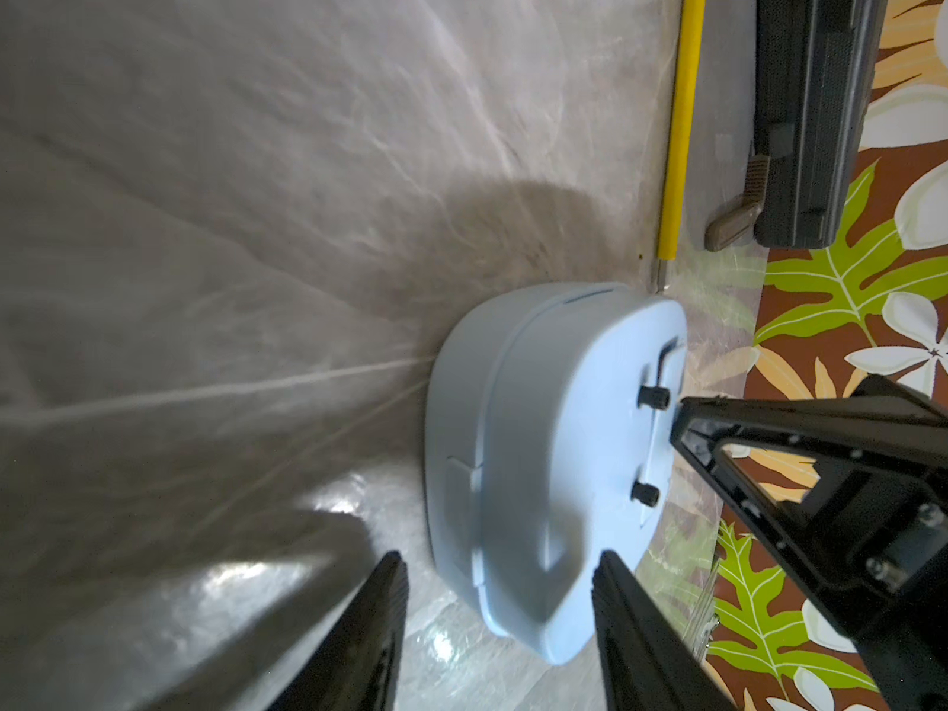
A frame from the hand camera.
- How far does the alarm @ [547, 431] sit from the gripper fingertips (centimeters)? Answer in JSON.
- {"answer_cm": 4.1}
